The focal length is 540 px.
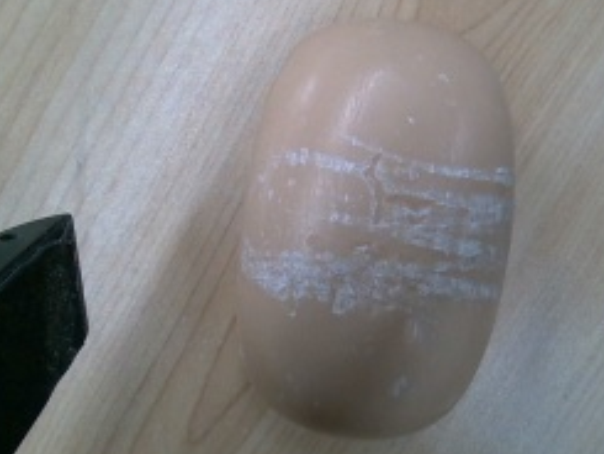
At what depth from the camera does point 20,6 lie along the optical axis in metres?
0.127

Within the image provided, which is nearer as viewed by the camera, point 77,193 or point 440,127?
point 440,127

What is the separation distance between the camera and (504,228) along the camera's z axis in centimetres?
11.1

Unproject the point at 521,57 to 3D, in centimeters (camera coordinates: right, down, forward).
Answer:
(5.3, -4.1, 13.1)

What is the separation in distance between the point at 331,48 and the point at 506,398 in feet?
0.312

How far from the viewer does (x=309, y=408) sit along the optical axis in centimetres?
11.2

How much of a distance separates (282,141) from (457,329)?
52 mm

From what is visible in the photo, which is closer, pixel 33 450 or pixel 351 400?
pixel 351 400

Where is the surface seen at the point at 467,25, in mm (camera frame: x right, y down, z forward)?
(40, -49, 130)

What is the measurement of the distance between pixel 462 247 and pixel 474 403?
0.165ft

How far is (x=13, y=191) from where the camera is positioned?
130 mm

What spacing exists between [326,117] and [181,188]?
0.144 ft

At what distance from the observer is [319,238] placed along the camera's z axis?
0.347ft

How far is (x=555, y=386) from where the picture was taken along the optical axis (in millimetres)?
135

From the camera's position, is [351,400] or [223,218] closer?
[351,400]

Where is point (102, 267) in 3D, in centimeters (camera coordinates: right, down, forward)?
(-4.9, 1.0, 13.1)

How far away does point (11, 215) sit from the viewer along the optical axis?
0.427ft

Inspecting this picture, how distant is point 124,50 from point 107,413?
90 millimetres

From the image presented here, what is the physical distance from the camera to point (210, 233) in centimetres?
13.1

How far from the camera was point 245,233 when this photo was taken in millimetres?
112

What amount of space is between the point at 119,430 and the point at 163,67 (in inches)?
3.56
